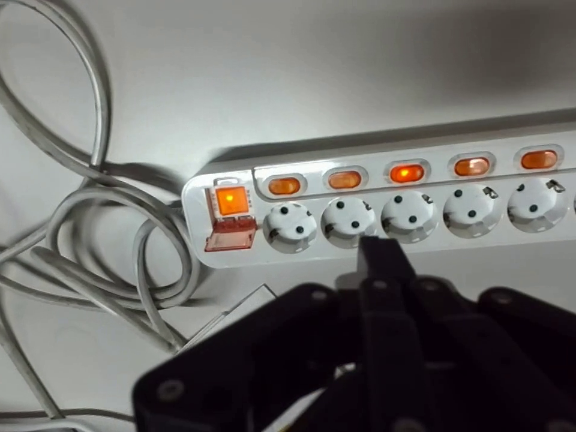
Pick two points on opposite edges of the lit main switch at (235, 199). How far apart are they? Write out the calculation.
Actual span ≈ 2.2 cm
Endpoints: (217, 202), (247, 198)
Span in the image = √((247 − 217)² + (202 − 198)²) = 30 px
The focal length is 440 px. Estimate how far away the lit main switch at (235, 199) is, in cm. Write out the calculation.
Distance = focal length × actual span ÷ span in the image = 440 × 2.2 ÷ 30 = 32.3 cm
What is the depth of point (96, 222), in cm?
37.0
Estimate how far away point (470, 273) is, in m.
0.360
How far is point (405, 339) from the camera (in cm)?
9.6
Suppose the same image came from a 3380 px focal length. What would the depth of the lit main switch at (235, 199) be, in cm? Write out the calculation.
Distance = focal length × actual span ÷ span in the image = 3380 × 2.2 ÷ 30 = 247.9 cm
